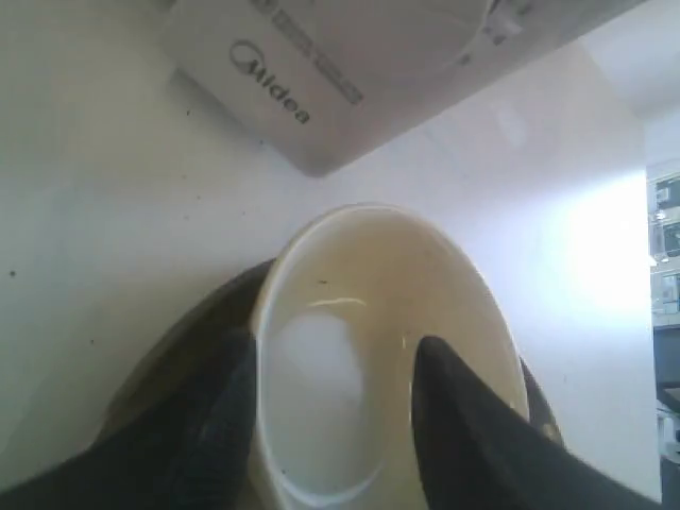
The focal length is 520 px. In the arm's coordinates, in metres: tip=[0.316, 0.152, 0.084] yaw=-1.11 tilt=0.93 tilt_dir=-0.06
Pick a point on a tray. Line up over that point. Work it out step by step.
Tray: pixel (175, 362)
Spot straight below the gripper: (195, 402)
Gap right in the image ≈ -0.013 m
Gap up in the image ≈ 0.011 m
Image right, in the arm's axes = (cos(yaw), sin(yaw)) = (cos(-1.11), sin(-1.11)) = (0.445, -0.896)
Image up, in the arm's axes = (-sin(yaw), cos(yaw)) = (0.896, 0.445)
Move = gap right * image right + gap up * image up = -0.013 * (0.445, -0.896) + 0.011 * (0.896, 0.445) = (0.004, 0.017) m
New position = tip + move = (0.316, 0.152) + (0.004, 0.017) = (0.320, 0.169) m
Length of the move = sqrt(0.004^2 + 0.017^2) = 0.017 m
Lined up before moving (within 0.02 m)? 0.017 < 0.02, so yes
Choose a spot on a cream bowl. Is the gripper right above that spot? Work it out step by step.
Cream bowl: pixel (372, 276)
Spot straight below the gripper: (195, 402)
Gap right in the image ≈ 0.063 m
Gap up in the image ≈ 0.053 m
Image right, in the arm's axes = (cos(yaw), sin(yaw)) = (cos(-1.11), sin(-1.11)) = (0.445, -0.896)
Image up, in the arm's axes = (-sin(yaw), cos(yaw)) = (0.896, 0.445)
Move = gap right * image right + gap up * image up = 0.063 * (0.445, -0.896) + 0.053 * (0.896, 0.445) = (0.076, -0.033) m
New position = tip + move = (0.316, 0.152) + (0.076, -0.033) = (0.392, 0.119) m
Length of the move = sqrt(0.076^2 + (-0.033)^2) = 0.083 m
Lined up (within 0.02 m)? 0.083 >= 0.02, so no
